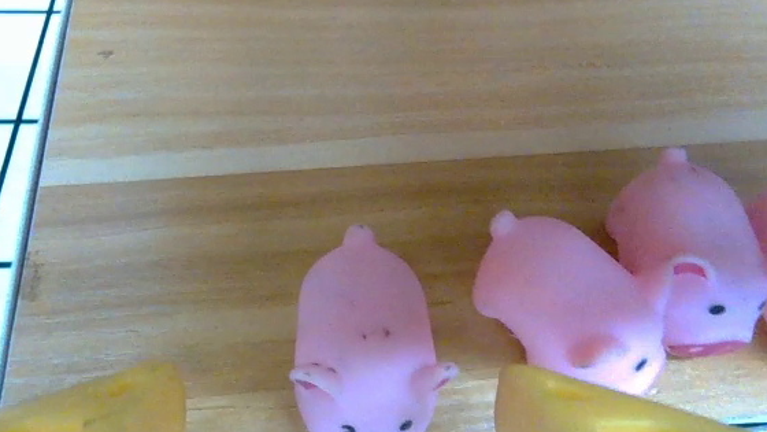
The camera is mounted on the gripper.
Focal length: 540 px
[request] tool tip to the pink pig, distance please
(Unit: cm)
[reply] 1.5 cm, roughly.
